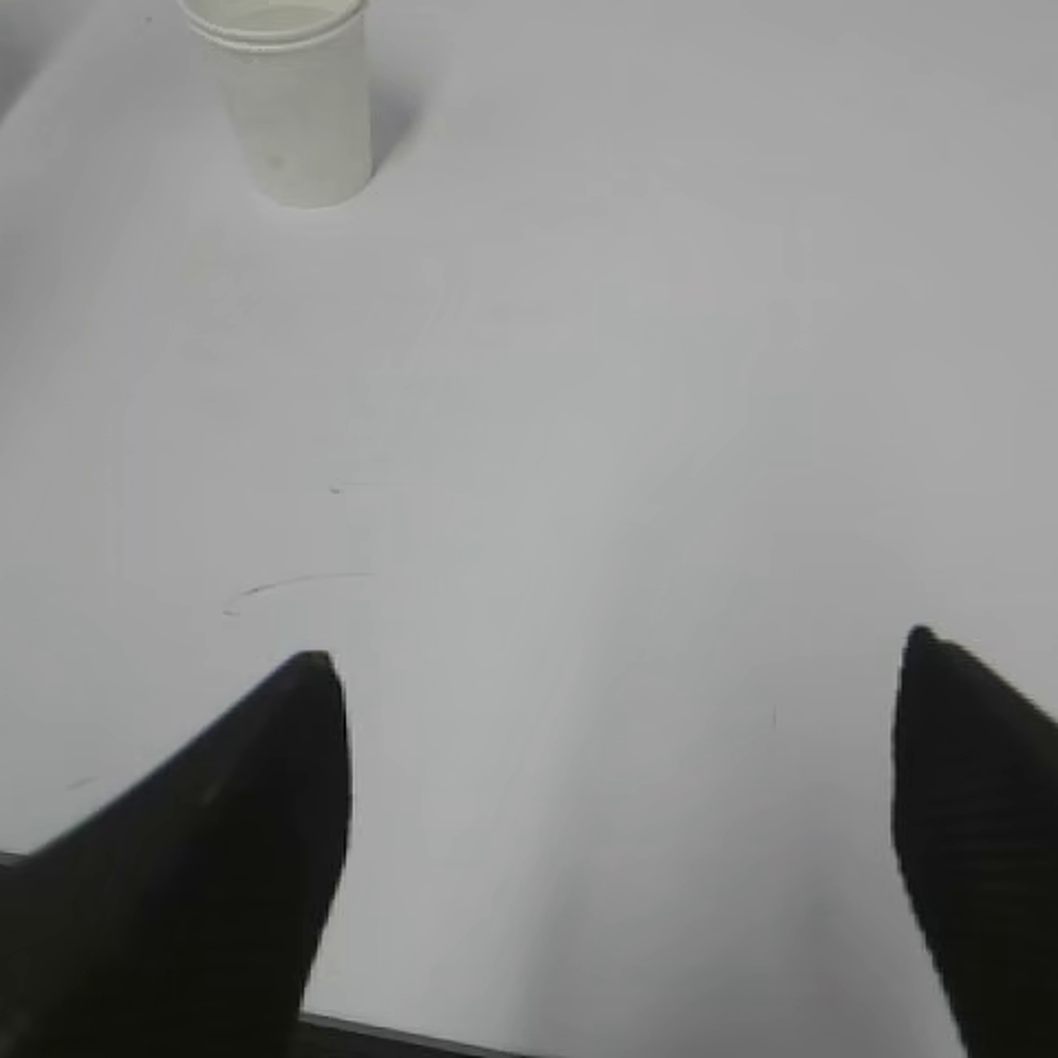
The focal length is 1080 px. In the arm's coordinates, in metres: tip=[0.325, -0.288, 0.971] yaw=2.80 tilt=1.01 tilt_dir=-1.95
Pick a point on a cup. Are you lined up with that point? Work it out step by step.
Cup: at (287, 56)
Spot straight below the gripper: (574, 1006)
Offset right in the image ≈ -0.113 m
Offset up in the image ≈ 0.323 m
Image right, in the arm's axes = (cos(yaw), sin(yaw)) = (cos(2.80), sin(2.80)) = (-0.942, 0.335)
Image up, in the arm's axes = (-sin(yaw), cos(yaw)) = (-0.335, -0.942)
Move = offset right × image right + offset up × image up = -0.113 × (-0.942, 0.335) + 0.323 × (-0.335, -0.942) = (-0.002, -0.342) m
Goal = tip + move = (0.325, -0.288) + (-0.002, -0.342) = (0.323, -0.630) m
Distance to move = √((-0.002)² + (-0.342)²) = 0.342 m
Lined up (within 0.02 m)? 0.342 ≥ 0.02, so no
